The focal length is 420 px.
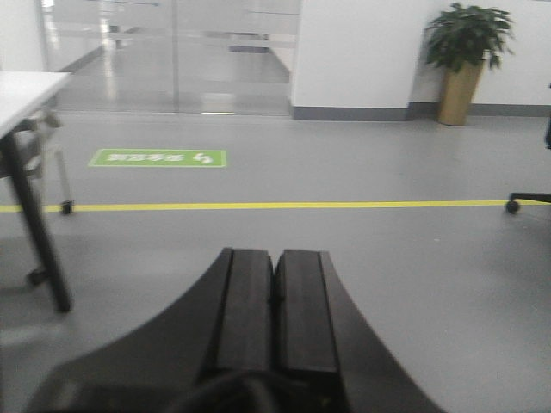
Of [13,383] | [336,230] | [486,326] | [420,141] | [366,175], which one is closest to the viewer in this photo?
[13,383]

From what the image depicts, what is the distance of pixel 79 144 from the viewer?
278.6 cm

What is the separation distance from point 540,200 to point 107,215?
6.952ft

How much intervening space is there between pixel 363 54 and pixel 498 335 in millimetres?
2526

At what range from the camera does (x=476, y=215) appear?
218.5 centimetres

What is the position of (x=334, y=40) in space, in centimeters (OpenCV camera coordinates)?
(53.8, -114.6, 332.2)

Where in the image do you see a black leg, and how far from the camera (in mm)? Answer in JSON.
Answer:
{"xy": [34, 216], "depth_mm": 1150}

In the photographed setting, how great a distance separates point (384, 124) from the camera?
3.705 m

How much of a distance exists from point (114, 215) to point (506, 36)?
349.5 centimetres

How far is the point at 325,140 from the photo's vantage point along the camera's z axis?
10.466 feet

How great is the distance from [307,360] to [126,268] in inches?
64.33

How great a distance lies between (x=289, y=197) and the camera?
2248 millimetres

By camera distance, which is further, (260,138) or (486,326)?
(260,138)

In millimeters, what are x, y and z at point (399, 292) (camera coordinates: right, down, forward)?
(494, 389, 1567)

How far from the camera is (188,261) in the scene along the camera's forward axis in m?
1.664

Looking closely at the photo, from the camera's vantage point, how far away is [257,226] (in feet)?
6.387

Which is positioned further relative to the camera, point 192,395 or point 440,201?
point 440,201

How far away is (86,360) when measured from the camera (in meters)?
0.074
